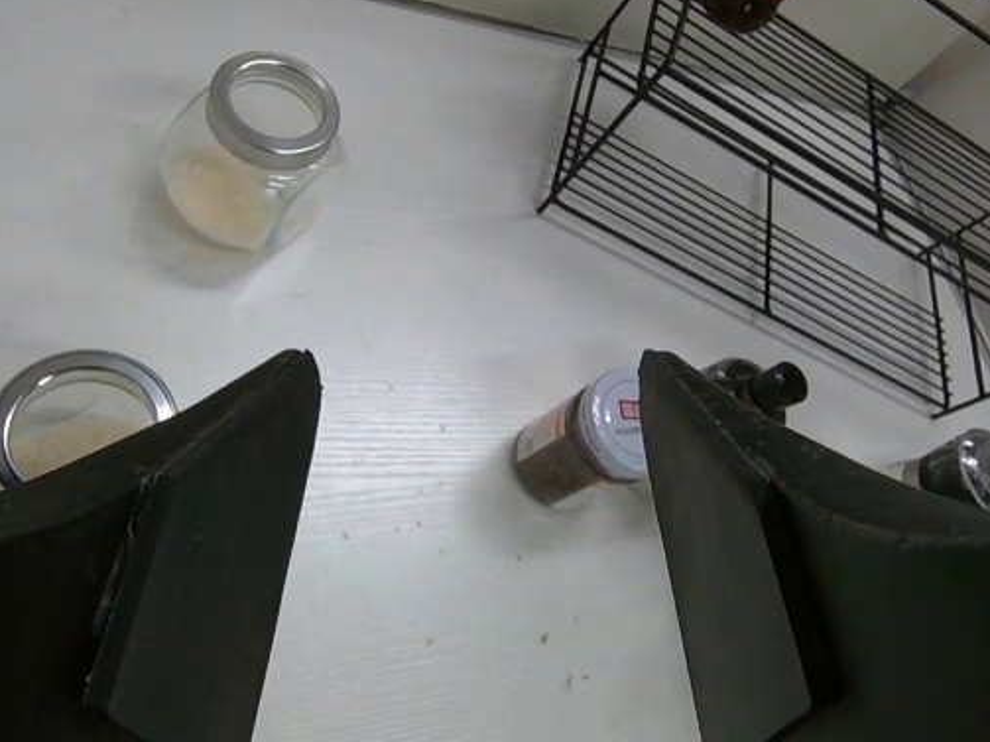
forward reach from the fingertips to the white printed lid = 13 cm
the silver-lidded jar at [75, 402] horizontal offset from tool tip = 22 cm left
the white printed lid side relative to gripper (left/right) = Right
forward gap from the gripper tips along the tool axis to the silver-lidded jar at [75, 402] = 12 cm
